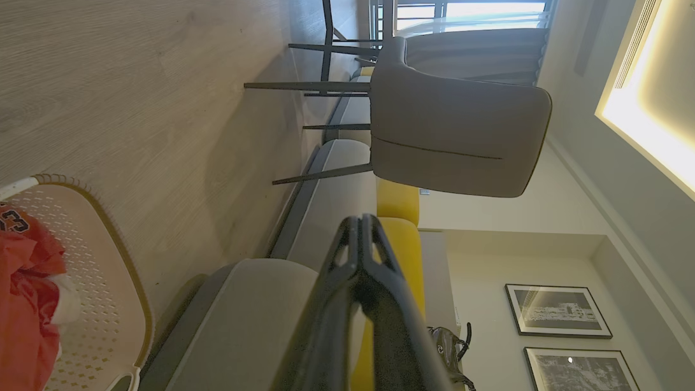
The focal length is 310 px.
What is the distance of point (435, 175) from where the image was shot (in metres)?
1.061

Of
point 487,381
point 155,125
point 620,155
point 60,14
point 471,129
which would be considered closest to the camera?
point 60,14

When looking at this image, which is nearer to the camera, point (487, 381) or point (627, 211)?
point (487, 381)

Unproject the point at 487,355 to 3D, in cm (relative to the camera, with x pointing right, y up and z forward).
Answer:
(90.9, -104.2, 199.5)

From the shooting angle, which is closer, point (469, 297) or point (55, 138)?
point (55, 138)

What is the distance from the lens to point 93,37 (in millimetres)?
511

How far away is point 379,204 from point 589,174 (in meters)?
2.182

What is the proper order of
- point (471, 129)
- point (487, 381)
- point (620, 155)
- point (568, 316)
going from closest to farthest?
point (471, 129)
point (487, 381)
point (568, 316)
point (620, 155)

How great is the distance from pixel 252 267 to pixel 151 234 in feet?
0.728

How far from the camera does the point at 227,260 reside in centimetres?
93.9

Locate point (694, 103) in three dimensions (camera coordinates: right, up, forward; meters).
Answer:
(2.230, 0.587, 1.741)

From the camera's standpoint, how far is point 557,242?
2.438 m

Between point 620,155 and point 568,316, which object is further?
point 620,155

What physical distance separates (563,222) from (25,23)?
3078mm

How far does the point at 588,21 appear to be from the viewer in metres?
2.785

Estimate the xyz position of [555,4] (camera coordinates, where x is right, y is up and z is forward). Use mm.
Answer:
(2047, 1895, 2808)

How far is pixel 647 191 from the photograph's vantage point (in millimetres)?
2142

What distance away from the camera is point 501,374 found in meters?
1.889

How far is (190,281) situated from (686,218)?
280.0cm

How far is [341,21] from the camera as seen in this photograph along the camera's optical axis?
2224mm

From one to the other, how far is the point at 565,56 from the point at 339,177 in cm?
316.0

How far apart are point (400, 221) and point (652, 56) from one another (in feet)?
7.405

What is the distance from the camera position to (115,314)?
459 mm
